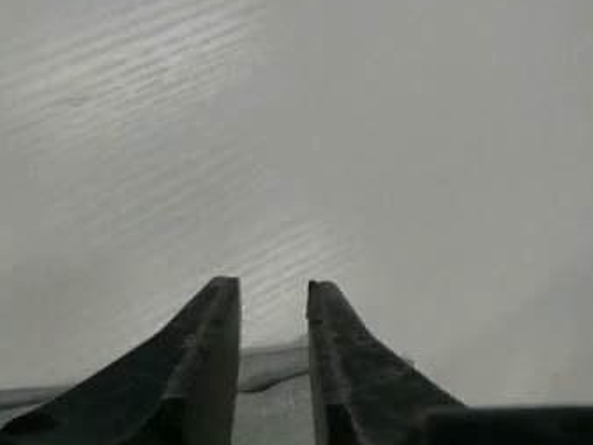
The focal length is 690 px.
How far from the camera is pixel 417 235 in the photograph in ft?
0.979

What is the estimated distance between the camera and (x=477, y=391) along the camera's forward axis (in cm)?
32.4

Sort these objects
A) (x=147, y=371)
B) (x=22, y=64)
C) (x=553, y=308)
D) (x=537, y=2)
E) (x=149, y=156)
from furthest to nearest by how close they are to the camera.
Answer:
(x=553, y=308), (x=537, y=2), (x=149, y=156), (x=22, y=64), (x=147, y=371)

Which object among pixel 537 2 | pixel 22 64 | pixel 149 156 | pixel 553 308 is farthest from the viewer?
pixel 553 308

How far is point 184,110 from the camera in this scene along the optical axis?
24.5 cm

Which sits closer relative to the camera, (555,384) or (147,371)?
(147,371)

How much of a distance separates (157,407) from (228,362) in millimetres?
69

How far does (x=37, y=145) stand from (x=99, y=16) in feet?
0.155

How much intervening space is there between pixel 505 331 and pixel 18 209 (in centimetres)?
22.4

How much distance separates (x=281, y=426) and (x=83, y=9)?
0.553ft

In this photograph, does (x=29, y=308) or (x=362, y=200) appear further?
(x=362, y=200)

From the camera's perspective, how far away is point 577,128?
0.335 meters

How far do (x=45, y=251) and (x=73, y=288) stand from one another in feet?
0.052

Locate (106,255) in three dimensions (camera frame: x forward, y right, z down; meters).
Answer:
(0.239, -0.065, 0.011)

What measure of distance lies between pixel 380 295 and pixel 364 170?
0.177 ft

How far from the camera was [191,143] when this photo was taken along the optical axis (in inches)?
9.76

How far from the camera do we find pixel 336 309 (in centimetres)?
12.2

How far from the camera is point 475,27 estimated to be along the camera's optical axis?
299 millimetres

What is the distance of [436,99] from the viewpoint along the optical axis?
0.295 m

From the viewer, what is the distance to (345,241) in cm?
28.2

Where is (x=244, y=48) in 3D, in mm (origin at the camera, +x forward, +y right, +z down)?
(253, -19, -64)

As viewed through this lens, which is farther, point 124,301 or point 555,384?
point 555,384

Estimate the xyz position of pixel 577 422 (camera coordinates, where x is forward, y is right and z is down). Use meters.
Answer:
(0.034, 0.014, 0.010)
